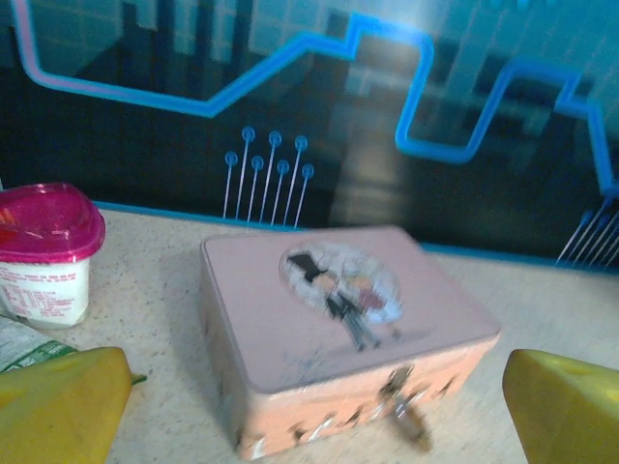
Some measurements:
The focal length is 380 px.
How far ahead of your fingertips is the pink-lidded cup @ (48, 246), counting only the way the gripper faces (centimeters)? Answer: 17.4
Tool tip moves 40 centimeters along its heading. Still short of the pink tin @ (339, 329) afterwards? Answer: no
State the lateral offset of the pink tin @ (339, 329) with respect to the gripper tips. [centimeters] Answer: right: 2.0
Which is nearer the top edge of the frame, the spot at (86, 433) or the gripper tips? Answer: the gripper tips
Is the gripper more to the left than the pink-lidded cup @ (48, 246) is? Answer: no
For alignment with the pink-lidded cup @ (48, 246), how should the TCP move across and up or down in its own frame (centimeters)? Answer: left: 20.1, down: 6.5
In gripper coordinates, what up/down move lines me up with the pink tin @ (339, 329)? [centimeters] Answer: down: 13.4
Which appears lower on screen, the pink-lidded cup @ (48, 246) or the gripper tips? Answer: the gripper tips
